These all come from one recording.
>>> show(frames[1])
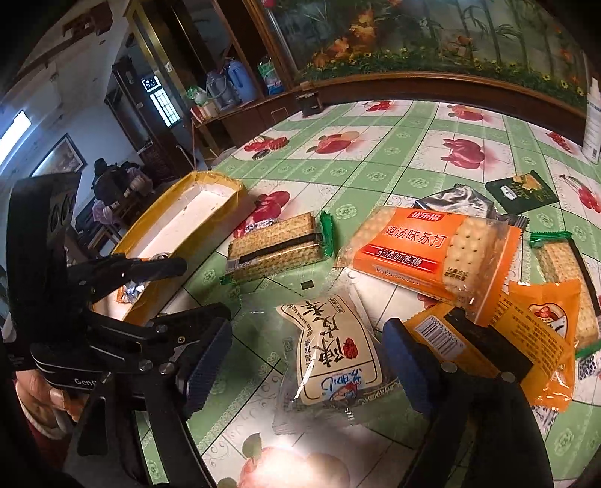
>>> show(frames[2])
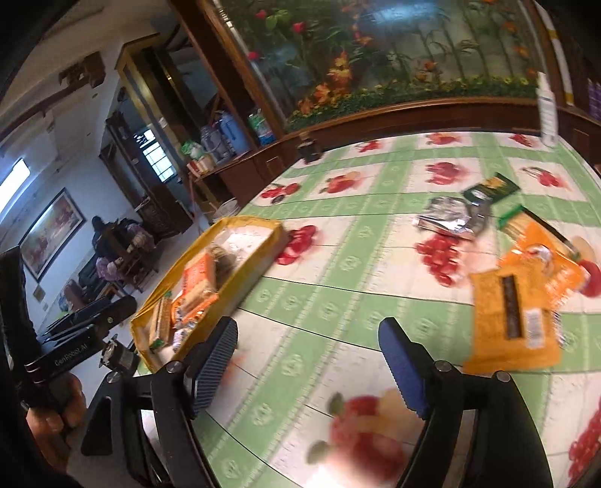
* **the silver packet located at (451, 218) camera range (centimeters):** 21.6
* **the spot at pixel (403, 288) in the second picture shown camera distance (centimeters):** 21.4
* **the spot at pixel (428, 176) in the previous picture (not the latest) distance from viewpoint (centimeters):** 21.9
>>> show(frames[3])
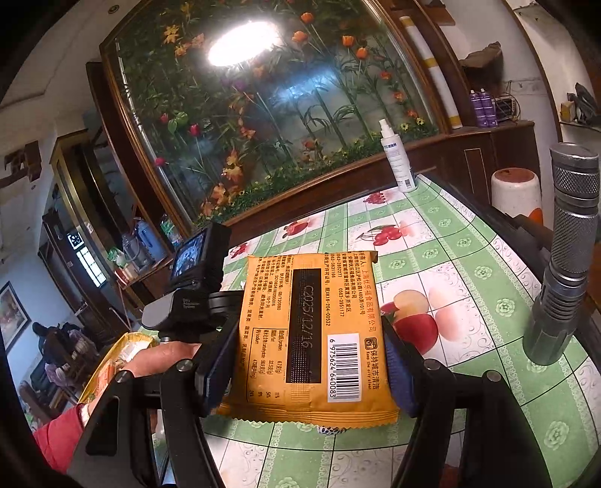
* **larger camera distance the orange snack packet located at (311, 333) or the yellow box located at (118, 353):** yellow box
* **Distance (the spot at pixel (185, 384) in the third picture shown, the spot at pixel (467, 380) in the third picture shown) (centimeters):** 10.0
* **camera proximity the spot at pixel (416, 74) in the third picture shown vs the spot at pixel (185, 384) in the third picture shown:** spot at pixel (185, 384) in the third picture shown
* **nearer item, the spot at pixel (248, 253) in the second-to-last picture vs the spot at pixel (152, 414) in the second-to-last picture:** spot at pixel (152, 414) in the second-to-last picture
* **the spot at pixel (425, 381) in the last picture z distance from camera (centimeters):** 6.4
